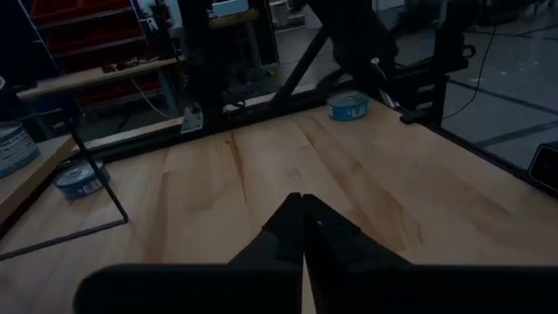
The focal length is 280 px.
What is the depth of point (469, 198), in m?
0.333
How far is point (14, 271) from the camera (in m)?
0.365
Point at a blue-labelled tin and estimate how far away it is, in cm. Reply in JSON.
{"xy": [347, 103], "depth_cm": 56.7}
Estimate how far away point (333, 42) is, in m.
0.400
